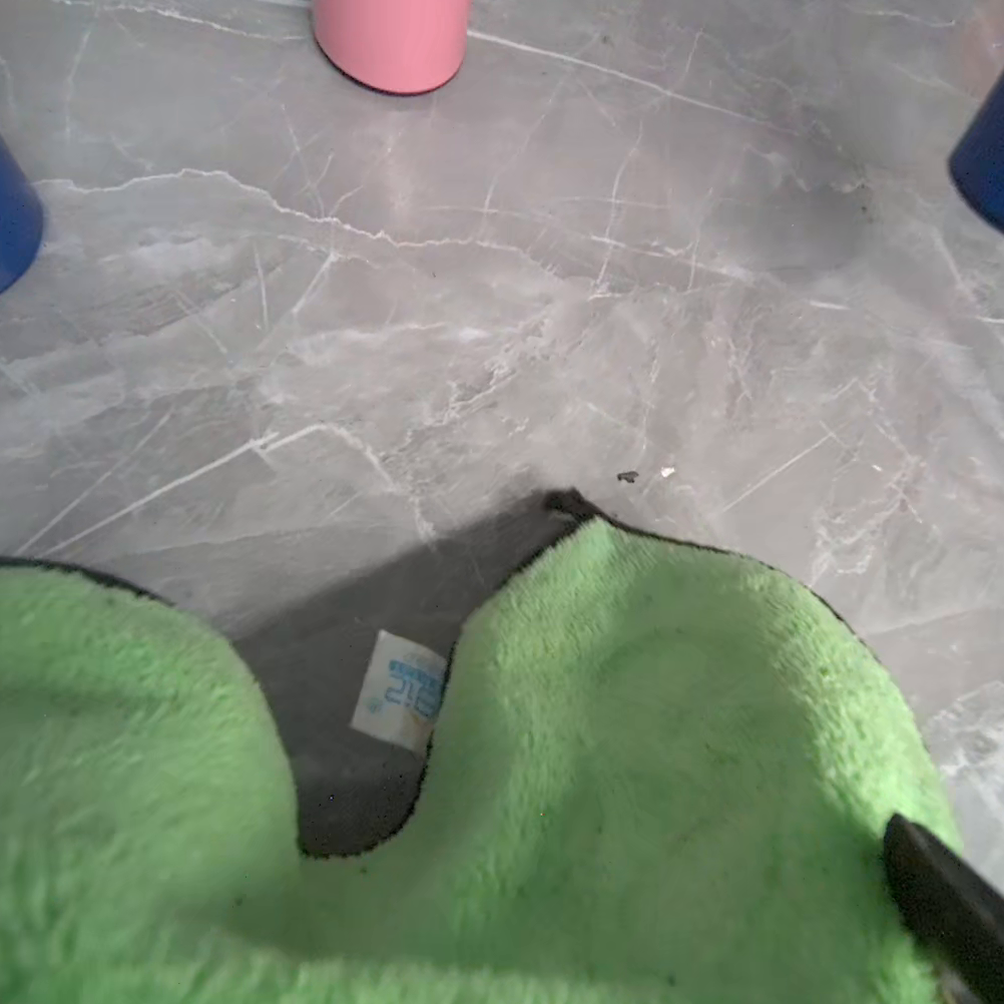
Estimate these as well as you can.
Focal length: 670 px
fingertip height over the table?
12.3 centimeters
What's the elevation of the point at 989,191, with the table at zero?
9.1 centimeters
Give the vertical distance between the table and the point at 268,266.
0.0 centimeters
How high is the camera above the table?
22.7 centimeters
